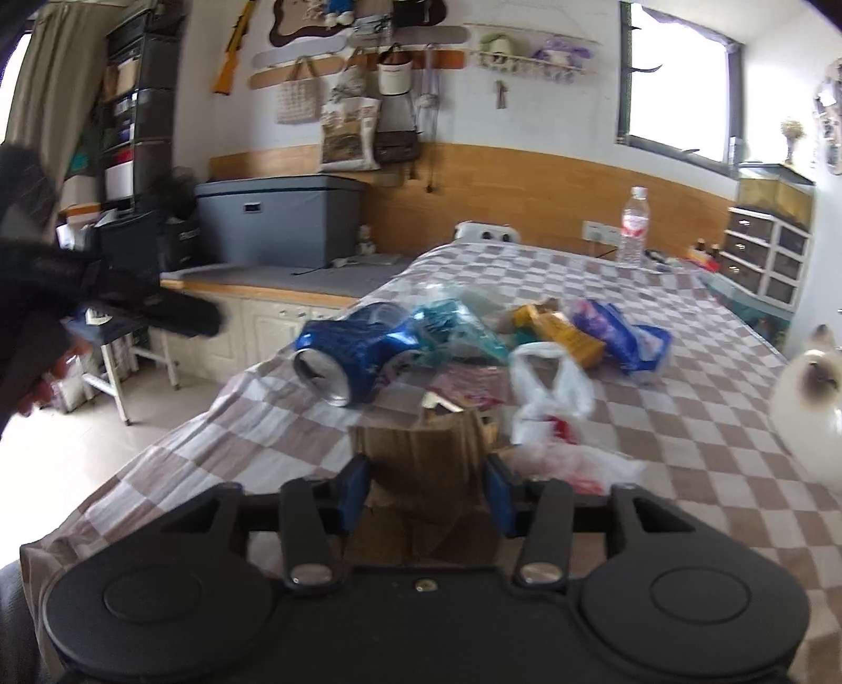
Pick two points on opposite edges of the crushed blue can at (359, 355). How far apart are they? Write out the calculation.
Actual span ≈ 10.2 cm
Edges: (296, 373), (419, 339)
Span in the image = sqrt((419 - 296)^2 + (373 - 339)^2) = 128 px
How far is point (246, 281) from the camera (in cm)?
138.5
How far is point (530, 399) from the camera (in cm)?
25.8
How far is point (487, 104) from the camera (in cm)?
139.1
